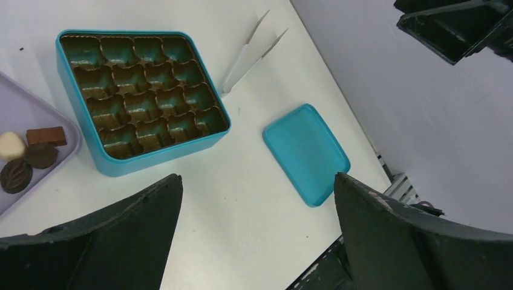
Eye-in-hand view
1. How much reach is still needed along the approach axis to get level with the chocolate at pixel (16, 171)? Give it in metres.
0.072 metres
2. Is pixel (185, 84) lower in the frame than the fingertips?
no
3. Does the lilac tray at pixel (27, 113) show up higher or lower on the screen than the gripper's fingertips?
higher
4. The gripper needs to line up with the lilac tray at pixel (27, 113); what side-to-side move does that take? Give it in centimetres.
left: 27.2 centimetres
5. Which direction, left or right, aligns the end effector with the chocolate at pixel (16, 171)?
left
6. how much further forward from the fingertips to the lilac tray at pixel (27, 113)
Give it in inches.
5.7 inches
